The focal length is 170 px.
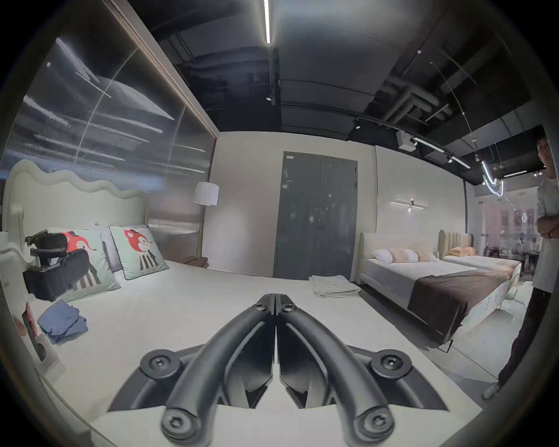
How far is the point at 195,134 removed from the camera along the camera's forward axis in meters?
2.209

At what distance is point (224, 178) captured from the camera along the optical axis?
2907mm

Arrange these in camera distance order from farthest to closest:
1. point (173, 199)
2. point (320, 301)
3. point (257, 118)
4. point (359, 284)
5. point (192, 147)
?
1. point (257, 118)
2. point (359, 284)
3. point (192, 147)
4. point (173, 199)
5. point (320, 301)

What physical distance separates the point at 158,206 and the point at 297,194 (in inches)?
86.10

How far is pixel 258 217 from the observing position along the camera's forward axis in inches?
113.09

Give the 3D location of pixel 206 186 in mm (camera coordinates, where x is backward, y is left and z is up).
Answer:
(-2088, 995, 516)

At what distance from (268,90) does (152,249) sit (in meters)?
3.536

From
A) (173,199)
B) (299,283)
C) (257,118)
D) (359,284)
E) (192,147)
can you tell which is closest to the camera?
(299,283)

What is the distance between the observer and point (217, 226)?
2868mm

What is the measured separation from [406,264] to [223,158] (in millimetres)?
3715

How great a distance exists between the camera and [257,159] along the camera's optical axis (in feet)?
9.548

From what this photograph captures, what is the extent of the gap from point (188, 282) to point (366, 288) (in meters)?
2.646

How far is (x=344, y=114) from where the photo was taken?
2.137 meters

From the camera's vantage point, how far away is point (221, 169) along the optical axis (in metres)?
2.917

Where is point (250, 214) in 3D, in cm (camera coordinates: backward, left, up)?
(-287.5, 51.6, 17.2)

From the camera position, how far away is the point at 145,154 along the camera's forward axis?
4.145 feet

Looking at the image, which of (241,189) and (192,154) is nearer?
(192,154)

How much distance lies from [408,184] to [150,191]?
14.661 ft

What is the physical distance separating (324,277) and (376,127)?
11.815ft

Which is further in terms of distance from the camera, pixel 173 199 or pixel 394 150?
pixel 394 150

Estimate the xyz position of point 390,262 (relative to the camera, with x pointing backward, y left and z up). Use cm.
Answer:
(-215.8, -172.3, -59.1)

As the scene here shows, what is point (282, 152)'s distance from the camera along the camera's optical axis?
9.532ft
